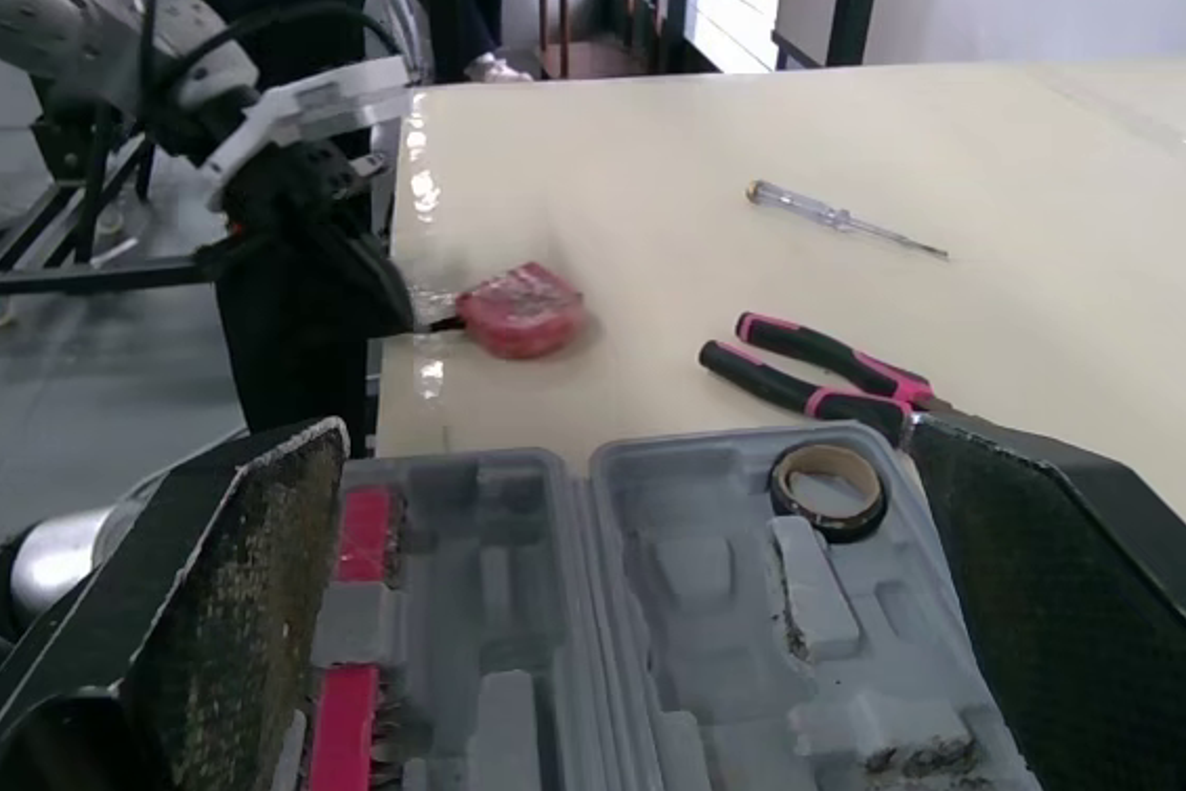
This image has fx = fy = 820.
> Check whether the dark tape roll measures more than 20 mm from side to side.
yes
> Along the viewing direction, how far away is the tool case at pixel x=624, y=722? Use millimeters.
234 mm or so.
> For this image, determine the depth of the pliers. Use millimeters.
About 365 mm from the camera.
> Estimate the camera's range to the dark tape roll. Use millimeters.
Close to 320 mm.
